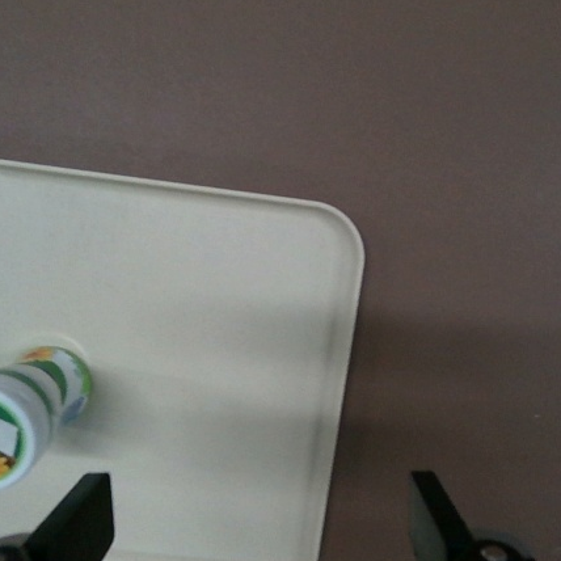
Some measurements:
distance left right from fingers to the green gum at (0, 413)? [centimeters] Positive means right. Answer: -13.1
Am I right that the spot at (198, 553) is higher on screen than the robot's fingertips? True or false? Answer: False.
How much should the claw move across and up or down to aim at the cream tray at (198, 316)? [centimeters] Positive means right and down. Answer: [-5.2, -2.2]
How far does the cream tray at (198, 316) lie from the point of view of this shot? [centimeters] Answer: 32.2
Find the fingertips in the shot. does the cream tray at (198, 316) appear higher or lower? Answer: Higher.
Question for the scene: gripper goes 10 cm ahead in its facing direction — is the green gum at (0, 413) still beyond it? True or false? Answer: False.
